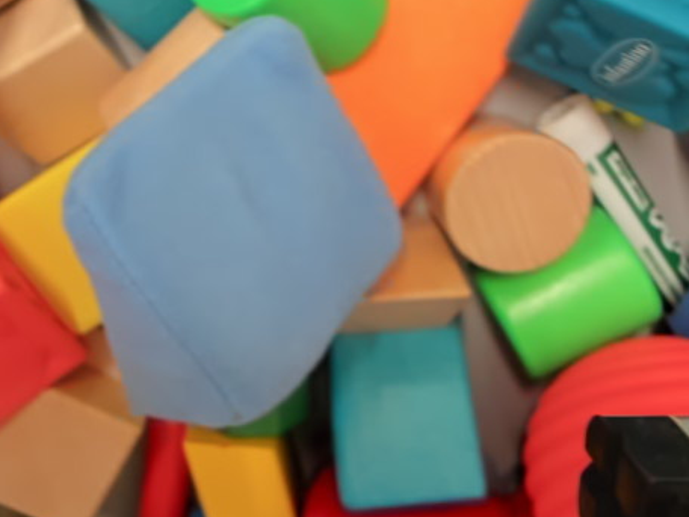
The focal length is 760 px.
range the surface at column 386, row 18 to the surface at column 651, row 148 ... 10.6 centimetres
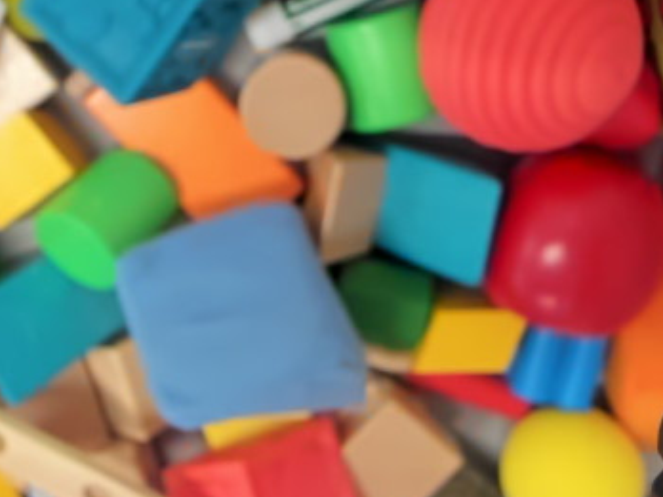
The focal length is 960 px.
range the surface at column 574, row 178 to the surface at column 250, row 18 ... 14.7 centimetres
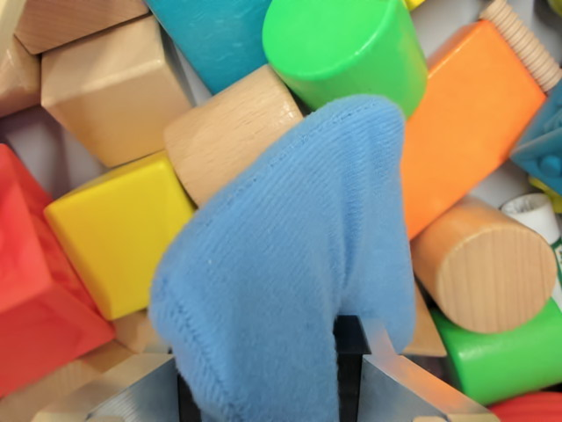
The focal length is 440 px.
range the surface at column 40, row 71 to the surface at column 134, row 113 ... 3.7 centimetres
